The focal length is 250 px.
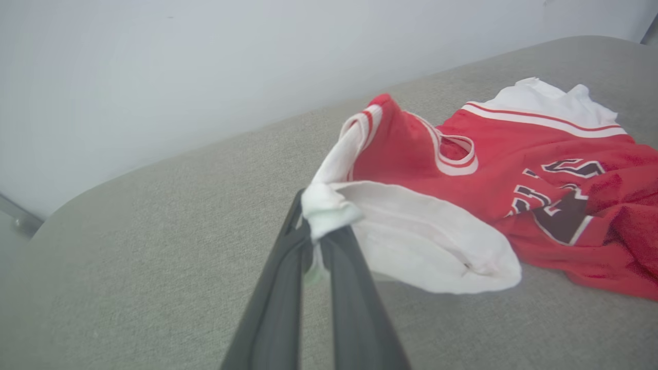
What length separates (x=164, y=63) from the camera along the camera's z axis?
1.530 feet

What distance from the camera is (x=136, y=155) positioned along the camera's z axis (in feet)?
1.854

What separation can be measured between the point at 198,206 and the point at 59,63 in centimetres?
41.6

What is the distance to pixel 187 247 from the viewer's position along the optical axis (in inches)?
10.18

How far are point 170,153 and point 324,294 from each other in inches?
21.52

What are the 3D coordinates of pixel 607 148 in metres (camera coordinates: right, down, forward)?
(0.247, -0.026, 0.208)

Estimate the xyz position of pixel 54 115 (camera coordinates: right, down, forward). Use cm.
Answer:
(-53.5, -12.1, 46.6)

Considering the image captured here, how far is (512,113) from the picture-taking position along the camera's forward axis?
11.09 inches

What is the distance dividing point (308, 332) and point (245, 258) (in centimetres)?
9.0

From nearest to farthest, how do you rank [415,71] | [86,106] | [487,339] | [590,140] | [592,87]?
[487,339] < [590,140] < [592,87] < [86,106] < [415,71]

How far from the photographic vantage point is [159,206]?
31.6cm

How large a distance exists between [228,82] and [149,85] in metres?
0.147

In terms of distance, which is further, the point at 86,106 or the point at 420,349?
the point at 86,106

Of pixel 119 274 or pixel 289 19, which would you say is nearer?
pixel 119 274

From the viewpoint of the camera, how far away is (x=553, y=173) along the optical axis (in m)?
0.202

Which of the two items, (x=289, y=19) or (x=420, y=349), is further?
(x=289, y=19)

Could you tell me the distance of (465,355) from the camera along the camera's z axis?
16.4 centimetres

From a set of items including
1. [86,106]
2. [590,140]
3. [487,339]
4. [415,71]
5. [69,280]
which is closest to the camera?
[487,339]

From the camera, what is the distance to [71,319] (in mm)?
229

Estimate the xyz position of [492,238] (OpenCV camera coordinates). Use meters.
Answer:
(0.074, 0.027, 0.110)

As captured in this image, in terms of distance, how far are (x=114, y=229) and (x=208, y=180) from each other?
0.413 feet

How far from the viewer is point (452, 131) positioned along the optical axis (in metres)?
0.290

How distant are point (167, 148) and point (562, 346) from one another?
0.692 metres
